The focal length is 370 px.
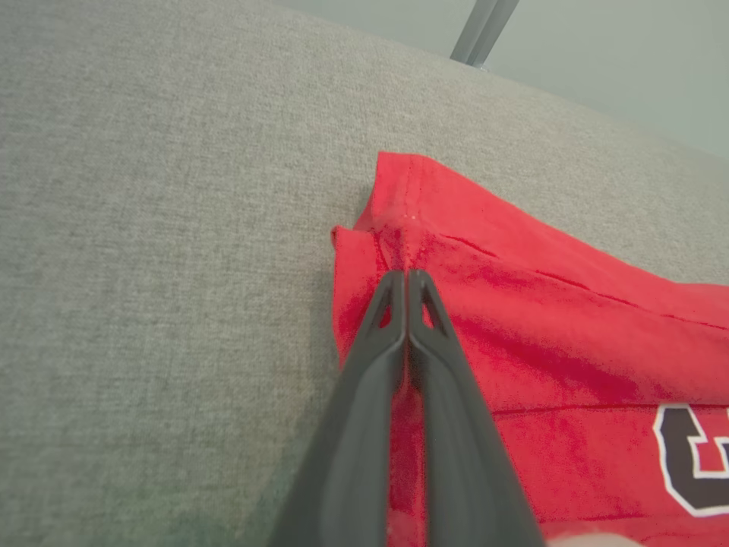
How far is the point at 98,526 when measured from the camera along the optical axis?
0.290ft

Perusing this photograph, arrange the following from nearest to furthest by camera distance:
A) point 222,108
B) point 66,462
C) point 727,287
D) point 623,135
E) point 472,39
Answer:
point 66,462 < point 222,108 < point 727,287 < point 623,135 < point 472,39

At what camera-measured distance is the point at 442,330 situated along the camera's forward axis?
8.4cm

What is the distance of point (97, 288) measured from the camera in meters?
0.114

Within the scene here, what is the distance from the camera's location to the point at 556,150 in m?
0.241

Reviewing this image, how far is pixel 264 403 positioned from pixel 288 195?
0.261 ft

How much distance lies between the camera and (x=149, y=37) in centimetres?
18.2

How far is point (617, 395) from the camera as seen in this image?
0.467ft

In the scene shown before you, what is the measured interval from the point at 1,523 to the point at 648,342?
0.215 metres

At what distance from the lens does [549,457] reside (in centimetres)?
12.4

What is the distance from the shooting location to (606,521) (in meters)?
0.118

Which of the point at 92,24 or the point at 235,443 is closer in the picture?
the point at 235,443

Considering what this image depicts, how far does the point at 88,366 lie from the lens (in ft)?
0.340

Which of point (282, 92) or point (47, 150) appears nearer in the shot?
point (47, 150)

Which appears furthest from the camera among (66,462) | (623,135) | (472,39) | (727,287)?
(472,39)

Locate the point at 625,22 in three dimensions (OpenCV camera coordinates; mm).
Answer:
(418, -404, 536)

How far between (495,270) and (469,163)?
0.081 metres

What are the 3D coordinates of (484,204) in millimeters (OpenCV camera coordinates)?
(56, -32, 167)

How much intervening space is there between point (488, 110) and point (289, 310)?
0.205 meters

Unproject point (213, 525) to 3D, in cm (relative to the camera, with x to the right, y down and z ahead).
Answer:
(-3.7, 6.2, 9.4)

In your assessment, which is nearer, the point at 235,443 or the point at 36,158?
the point at 235,443

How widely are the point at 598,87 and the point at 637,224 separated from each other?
0.581 metres

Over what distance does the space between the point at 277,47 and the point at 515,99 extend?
0.182 meters
